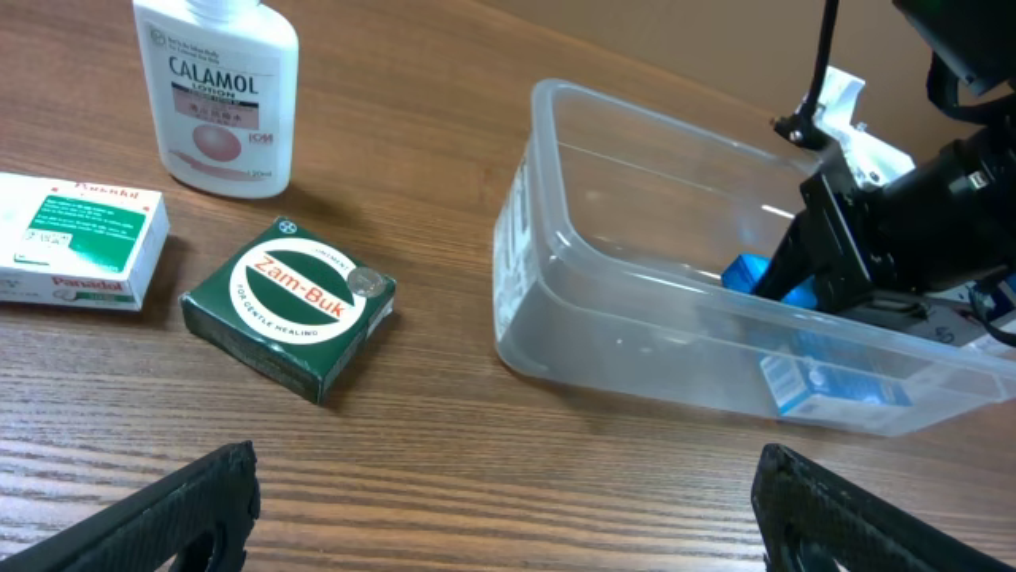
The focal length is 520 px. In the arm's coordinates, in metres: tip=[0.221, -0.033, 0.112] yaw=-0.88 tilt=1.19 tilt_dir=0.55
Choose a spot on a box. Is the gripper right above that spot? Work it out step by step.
Box: pixel (83, 229)
Spot straight below the gripper: below the image
Error right in the image ~ -0.142 m
Error up in the image ~ 0.109 m
Image right, in the arm's axes = (cos(yaw), sin(yaw)) = (cos(-0.88), sin(-0.88)) = (0.637, -0.771)
Image up, in the arm's axes = (-sin(yaw), cos(yaw)) = (0.771, 0.637)
Move = error right * image right + error up * image up = -0.142 * (0.637, -0.771) + 0.109 * (0.771, 0.637) = (-0.006, 0.179) m
New position = tip + move = (0.221, -0.033) + (-0.006, 0.179) = (0.215, 0.146) m
Distance to move = sqrt((-0.006)**2 + 0.179**2) = 0.179 m
Lined up (within 0.02 m)? 0.179 >= 0.02, so no
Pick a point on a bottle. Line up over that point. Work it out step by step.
Bottle: pixel (219, 45)
Spot straight below the gripper: below the image
Error right in the image ~ -0.112 m
Error up in the image ~ 0.173 m
Image right, in the arm's axes = (cos(yaw), sin(yaw)) = (cos(-0.88), sin(-0.88)) = (0.637, -0.771)
Image up, in the arm's axes = (-sin(yaw), cos(yaw)) = (0.771, 0.637)
Move = error right * image right + error up * image up = -0.112 * (0.637, -0.771) + 0.173 * (0.771, 0.637) = (0.062, 0.197) m
New position = tip + move = (0.221, -0.033) + (0.062, 0.197) = (0.283, 0.164) m
Distance to move = sqrt(0.062**2 + 0.197**2) = 0.207 m
Lined up already (within 0.02 m)? 0.207 >= 0.02, so no
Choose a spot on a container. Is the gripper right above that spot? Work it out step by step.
Container: pixel (646, 197)
Spot straight below the gripper: below the image
Error right in the image ~ 0.122 m
Error up in the image ~ 0.223 m
Image right, in the arm's axes = (cos(yaw), sin(yaw)) = (cos(-0.88), sin(-0.88)) = (0.637, -0.771)
Image up, in the arm's axes = (-sin(yaw), cos(yaw)) = (0.771, 0.637)
Move = error right * image right + error up * image up = 0.122 * (0.637, -0.771) + 0.223 * (0.771, 0.637) = (0.250, 0.048) m
New position = tip + move = (0.221, -0.033) + (0.250, 0.048) = (0.471, 0.015) m
Distance to move = sqrt(0.250**2 + 0.048**2) = 0.255 m
Lined up (within 0.02 m)? 0.255 >= 0.02, so no
